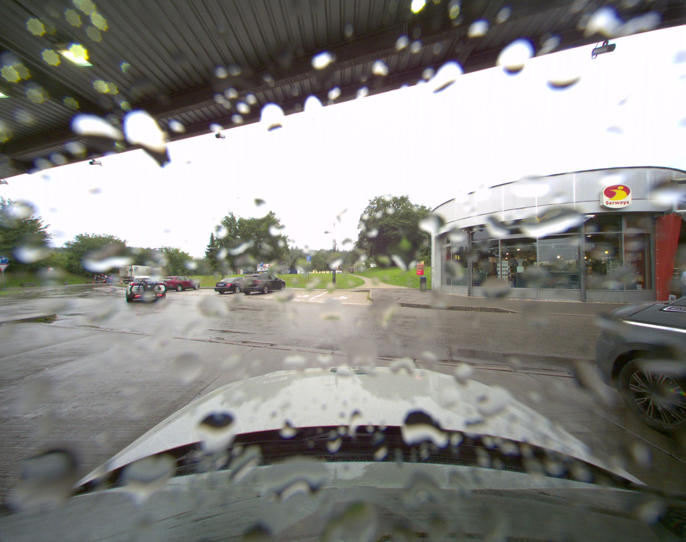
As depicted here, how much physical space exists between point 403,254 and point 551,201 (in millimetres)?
31868

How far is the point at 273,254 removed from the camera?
60.6m

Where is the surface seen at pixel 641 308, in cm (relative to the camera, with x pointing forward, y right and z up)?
(258, 295, -39)

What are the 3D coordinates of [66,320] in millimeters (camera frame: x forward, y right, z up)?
(8914, -9779, -1759)

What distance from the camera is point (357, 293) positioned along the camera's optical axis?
17.6 metres

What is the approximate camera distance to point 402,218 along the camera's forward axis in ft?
135

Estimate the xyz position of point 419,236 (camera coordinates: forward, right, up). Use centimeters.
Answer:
(4240, 1178, 537)

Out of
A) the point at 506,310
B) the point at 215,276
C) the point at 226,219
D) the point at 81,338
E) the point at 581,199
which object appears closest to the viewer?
the point at 81,338

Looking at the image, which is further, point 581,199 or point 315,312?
point 581,199

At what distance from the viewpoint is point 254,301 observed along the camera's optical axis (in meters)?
14.6

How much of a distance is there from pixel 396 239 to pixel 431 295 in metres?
32.7

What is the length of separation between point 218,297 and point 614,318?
20084mm

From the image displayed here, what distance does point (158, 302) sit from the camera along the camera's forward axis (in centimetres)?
1452

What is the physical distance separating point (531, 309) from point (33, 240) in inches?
2501

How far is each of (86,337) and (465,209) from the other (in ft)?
50.9

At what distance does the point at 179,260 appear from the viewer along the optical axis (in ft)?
236

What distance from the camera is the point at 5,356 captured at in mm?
4920

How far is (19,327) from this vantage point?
299 inches

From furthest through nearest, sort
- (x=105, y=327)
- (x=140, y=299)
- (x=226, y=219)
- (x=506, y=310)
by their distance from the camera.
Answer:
(x=226, y=219) → (x=140, y=299) → (x=506, y=310) → (x=105, y=327)

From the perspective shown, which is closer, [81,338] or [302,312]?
[81,338]

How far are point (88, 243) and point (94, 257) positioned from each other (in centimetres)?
1099

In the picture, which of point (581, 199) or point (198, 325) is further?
point (581, 199)

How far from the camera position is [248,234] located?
49.4 m
